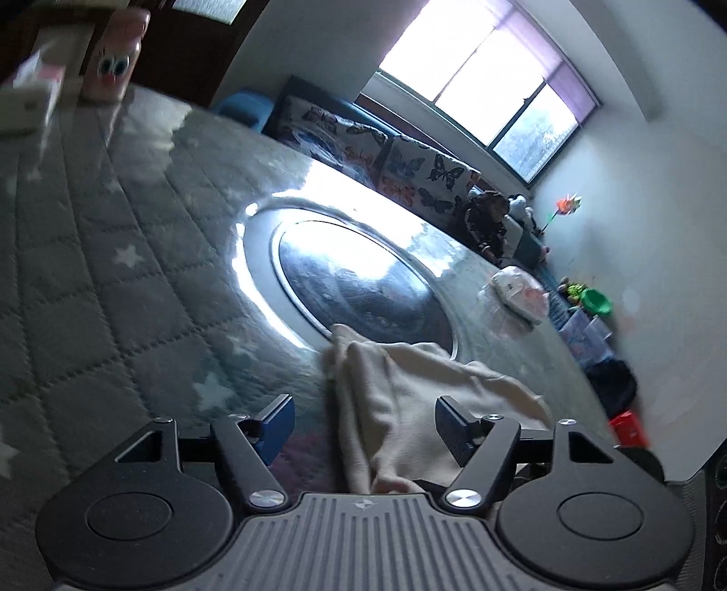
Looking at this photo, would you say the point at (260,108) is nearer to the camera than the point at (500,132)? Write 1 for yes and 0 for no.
1

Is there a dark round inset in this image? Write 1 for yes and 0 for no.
1

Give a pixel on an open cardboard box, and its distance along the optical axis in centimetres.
I'd need a view that shows the open cardboard box, and this one doesn't.

